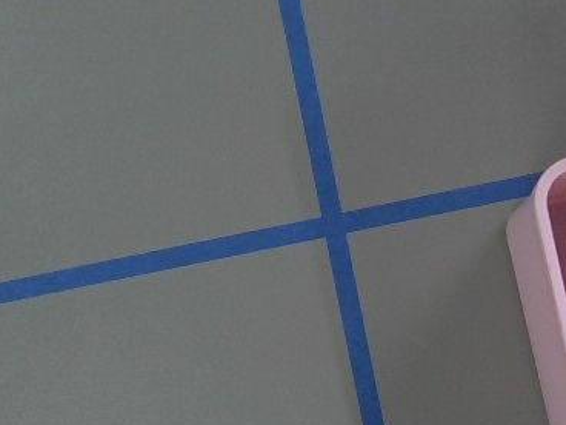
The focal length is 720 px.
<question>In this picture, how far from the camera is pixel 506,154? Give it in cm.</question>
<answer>34.0 cm, roughly.</answer>
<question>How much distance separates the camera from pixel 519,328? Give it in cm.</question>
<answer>I'd estimate 33.3 cm.</answer>
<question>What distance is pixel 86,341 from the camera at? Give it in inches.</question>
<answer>Its depth is about 14.1 in.</answer>
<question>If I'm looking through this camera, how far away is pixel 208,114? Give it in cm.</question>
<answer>I'd estimate 35.9 cm.</answer>
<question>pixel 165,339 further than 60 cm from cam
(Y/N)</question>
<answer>N</answer>
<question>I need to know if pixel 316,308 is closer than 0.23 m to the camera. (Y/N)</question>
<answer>N</answer>
